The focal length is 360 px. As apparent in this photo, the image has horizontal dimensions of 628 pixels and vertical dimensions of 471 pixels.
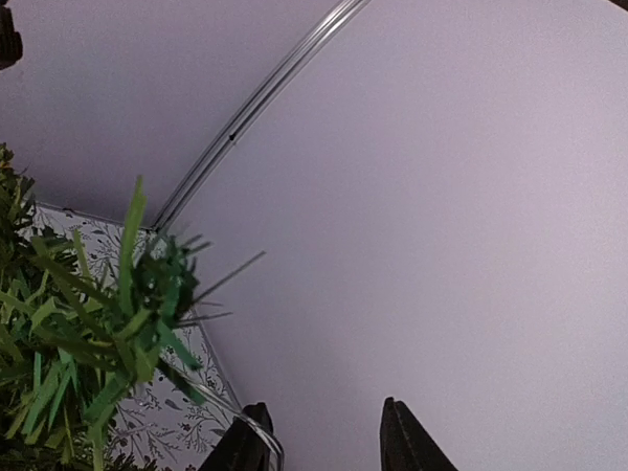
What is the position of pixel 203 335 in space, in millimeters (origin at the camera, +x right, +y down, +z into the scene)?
(-218, 196, 662)

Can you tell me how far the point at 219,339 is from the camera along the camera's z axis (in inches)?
25.97

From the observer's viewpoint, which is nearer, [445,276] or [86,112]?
[445,276]

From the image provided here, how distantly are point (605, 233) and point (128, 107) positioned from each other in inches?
30.62

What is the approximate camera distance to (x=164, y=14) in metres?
0.48

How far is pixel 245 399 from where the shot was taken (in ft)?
1.96

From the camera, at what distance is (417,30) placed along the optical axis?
1.769ft

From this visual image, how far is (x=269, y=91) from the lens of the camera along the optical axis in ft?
2.27

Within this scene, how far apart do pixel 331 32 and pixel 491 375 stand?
0.67 metres

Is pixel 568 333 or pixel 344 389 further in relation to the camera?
pixel 344 389

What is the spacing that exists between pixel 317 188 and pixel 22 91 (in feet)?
1.79

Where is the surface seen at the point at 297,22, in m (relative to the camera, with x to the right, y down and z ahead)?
(-0.033, -0.421, 0.620)

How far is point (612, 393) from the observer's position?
299 mm

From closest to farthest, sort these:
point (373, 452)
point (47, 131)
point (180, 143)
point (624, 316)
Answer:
point (624, 316) → point (373, 452) → point (47, 131) → point (180, 143)

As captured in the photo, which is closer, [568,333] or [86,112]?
[568,333]

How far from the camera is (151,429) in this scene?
1.383 feet

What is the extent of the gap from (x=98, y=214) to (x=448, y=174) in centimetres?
71.2

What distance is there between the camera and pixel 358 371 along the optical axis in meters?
0.50

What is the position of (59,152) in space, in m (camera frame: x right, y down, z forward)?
(-0.483, -0.157, 0.545)

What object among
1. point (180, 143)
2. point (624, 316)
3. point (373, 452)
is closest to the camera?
point (624, 316)

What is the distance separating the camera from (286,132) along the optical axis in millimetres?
660

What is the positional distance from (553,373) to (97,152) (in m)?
0.83

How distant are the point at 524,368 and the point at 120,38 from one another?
76.8 cm
